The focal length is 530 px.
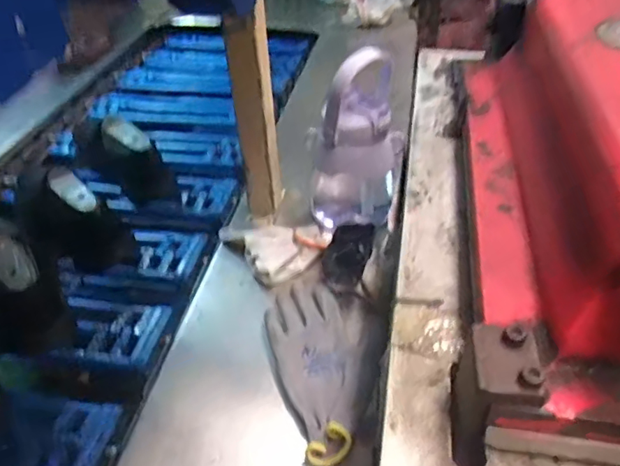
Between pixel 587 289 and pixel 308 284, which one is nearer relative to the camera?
pixel 587 289

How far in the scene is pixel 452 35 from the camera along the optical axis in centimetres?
145.6

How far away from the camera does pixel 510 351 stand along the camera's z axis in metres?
0.301

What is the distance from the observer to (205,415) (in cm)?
50.6

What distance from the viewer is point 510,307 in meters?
0.342

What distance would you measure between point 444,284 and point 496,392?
0.149 meters

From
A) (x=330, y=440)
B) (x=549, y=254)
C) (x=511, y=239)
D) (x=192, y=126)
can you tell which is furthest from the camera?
(x=192, y=126)

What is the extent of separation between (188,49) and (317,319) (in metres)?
1.052

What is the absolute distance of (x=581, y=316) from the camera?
0.298m

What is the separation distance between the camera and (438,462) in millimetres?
311

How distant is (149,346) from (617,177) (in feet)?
1.633

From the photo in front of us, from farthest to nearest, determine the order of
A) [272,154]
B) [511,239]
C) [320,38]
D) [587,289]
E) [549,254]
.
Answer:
[320,38]
[272,154]
[511,239]
[549,254]
[587,289]

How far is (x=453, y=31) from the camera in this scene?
4.741ft

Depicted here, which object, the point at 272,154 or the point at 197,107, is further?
the point at 197,107

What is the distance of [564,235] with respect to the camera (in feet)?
1.150

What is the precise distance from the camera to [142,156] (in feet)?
2.622

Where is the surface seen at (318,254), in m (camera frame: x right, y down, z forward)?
(0.010, 0.027, 0.659)

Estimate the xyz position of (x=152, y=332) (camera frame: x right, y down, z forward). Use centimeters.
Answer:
(-18.7, 11.8, 62.9)

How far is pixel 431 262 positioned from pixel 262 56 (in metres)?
0.325

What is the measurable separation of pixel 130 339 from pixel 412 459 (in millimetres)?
410

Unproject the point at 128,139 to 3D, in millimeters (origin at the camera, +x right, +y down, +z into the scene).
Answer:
(-273, -141, 809)

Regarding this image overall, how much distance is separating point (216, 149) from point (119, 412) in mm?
527
